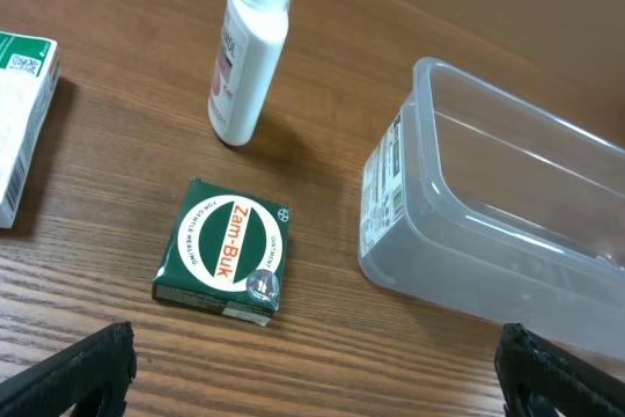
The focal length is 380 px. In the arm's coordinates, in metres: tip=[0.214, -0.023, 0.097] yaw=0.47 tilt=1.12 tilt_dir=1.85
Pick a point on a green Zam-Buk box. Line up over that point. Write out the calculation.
Green Zam-Buk box: at (220, 272)
Going straight down, the gripper lands at: (228, 405)
Gap right in the image ≈ -0.017 m
Gap up in the image ≈ 0.056 m
Image right, in the arm's axes = (cos(yaw), sin(yaw)) = (cos(0.47), sin(0.47)) = (0.892, 0.453)
Image up, in the arm's axes = (-sin(yaw), cos(yaw)) = (-0.453, 0.892)
Move = gap right × image right + gap up × image up = -0.017 × (0.892, 0.453) + 0.056 × (-0.453, 0.892) = (-0.041, 0.042) m
Goal = tip + move = (0.214, -0.023) + (-0.041, 0.042) = (0.173, 0.019) m
Distance to move = √((-0.041)² + 0.042²) = 0.059 m
Lined up before the move (within 0.02 m)? 0.059 ≥ 0.02, so no
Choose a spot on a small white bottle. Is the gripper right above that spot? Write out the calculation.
Small white bottle: at (241, 93)
Going straight down, the gripper lands at: (228, 405)
Gap right in the image ≈ -0.025 m (measured parallel to the ground, though from here the point appears right of the landing spot)
Gap up in the image ≈ 0.163 m
Image right, in the arm's axes = (cos(yaw), sin(yaw)) = (cos(0.47), sin(0.47)) = (0.892, 0.453)
Image up, in the arm's axes = (-sin(yaw), cos(yaw)) = (-0.453, 0.892)
Move = gap right × image right + gap up × image up = -0.025 × (0.892, 0.453) + 0.163 × (-0.453, 0.892) = (-0.096, 0.134) m
Goal = tip + move = (0.214, -0.023) + (-0.096, 0.134) = (0.118, 0.111) m
Distance to move = √((-0.096)² + 0.134²) = 0.165 m
Lined up (within 0.02 m)? 0.165 ≥ 0.02, so no
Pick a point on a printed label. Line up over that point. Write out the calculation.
Printed label: at (233, 45)
Going straight down, the gripper lands at: (228, 405)
Gap right in the image ≈ -0.036 m
Gap up in the image ≈ 0.167 m
Image right, in the arm's axes = (cos(yaw), sin(yaw)) = (cos(0.47), sin(0.47)) = (0.892, 0.453)
Image up, in the arm's axes = (-sin(yaw), cos(yaw)) = (-0.453, 0.892)
Move = gap right × image right + gap up × image up = -0.036 × (0.892, 0.453) + 0.167 × (-0.453, 0.892) = (-0.108, 0.133) m
Goal = tip + move = (0.214, -0.023) + (-0.108, 0.133) = (0.106, 0.110) m
Distance to move = √((-0.108)² + 0.133²) = 0.171 m
Lined up before the move (within 0.02 m)? 0.171 ≥ 0.02, so no
